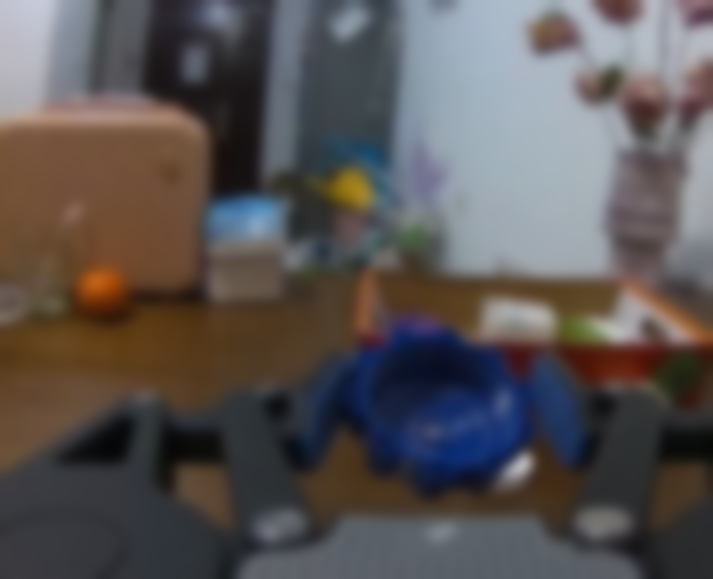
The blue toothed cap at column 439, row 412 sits 15 centimetres from the camera.
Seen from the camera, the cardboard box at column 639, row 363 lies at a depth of 43 centimetres.
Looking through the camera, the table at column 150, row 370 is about 50 centimetres away.
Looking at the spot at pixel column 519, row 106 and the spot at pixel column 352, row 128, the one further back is the spot at pixel column 352, row 128.
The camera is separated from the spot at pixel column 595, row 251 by 128 centimetres.
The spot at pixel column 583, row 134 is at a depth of 131 centimetres.
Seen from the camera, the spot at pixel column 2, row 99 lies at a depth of 231 centimetres.
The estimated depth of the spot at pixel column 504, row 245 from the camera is 181 centimetres.
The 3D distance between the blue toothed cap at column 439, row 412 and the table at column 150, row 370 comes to 42 centimetres.
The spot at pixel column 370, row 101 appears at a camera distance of 318 centimetres.
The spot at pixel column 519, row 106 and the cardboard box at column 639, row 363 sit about 143 centimetres from each other.
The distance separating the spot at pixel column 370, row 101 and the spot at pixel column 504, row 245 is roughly 174 centimetres.
